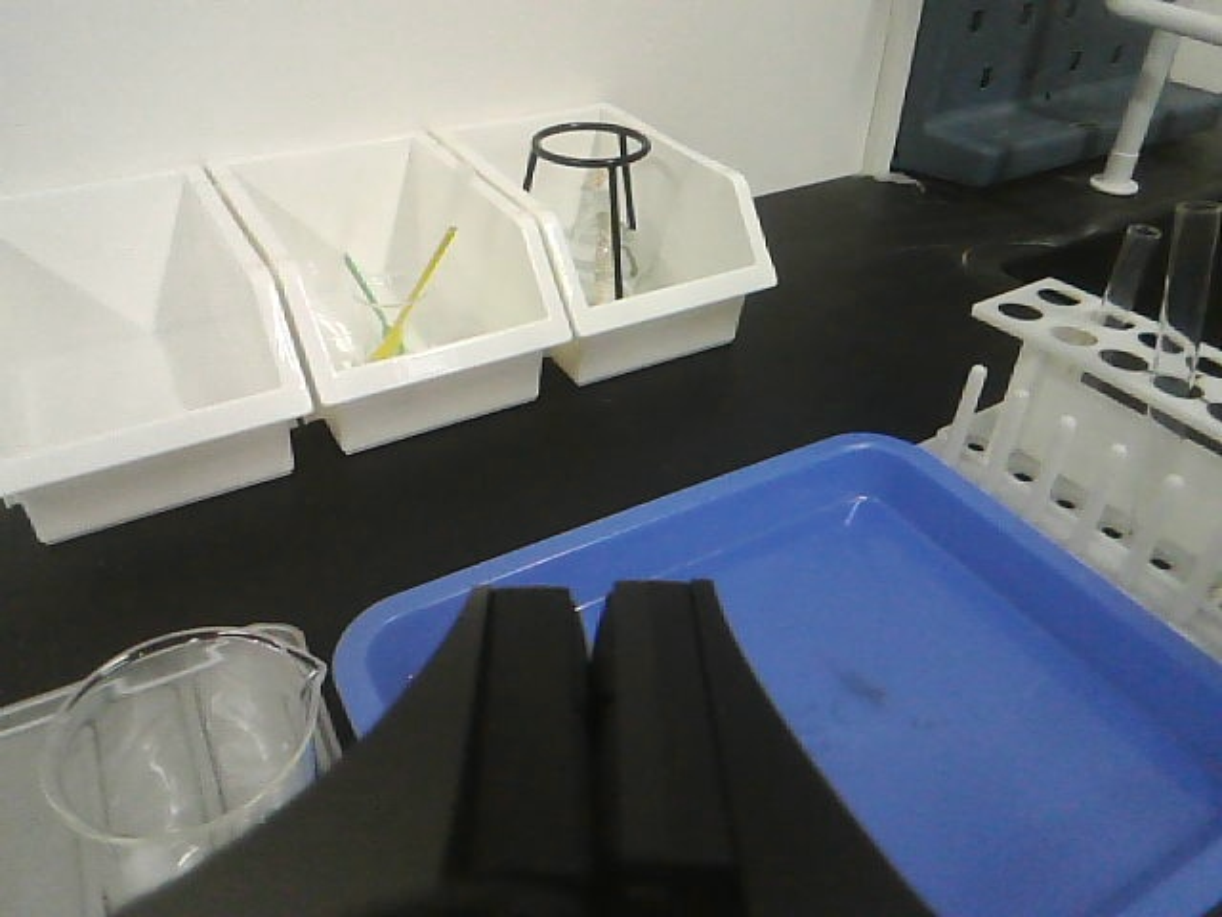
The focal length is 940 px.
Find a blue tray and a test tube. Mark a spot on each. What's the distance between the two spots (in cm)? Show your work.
Blue tray: at (1016, 726), depth: about 40.8 cm
Test tube: at (1198, 218), depth: about 43.0 cm
Offset across the image: about 24.2 cm
Depth offset = 43.0 - 40.8 = 2.2 cm
Total distance = sqrt(offset across the image^2 + depth offset^2) = sqrt(24.2^2 + 2.2^2) = 24.3 cm
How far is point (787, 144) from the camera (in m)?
0.89
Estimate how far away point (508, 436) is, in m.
0.58
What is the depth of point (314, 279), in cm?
69.2
